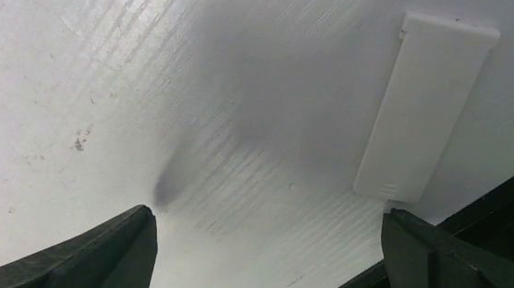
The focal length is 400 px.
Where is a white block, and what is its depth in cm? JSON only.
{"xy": [445, 49], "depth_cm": 11.5}
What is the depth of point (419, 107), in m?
0.13
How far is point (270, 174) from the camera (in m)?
0.14
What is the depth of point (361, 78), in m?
0.12
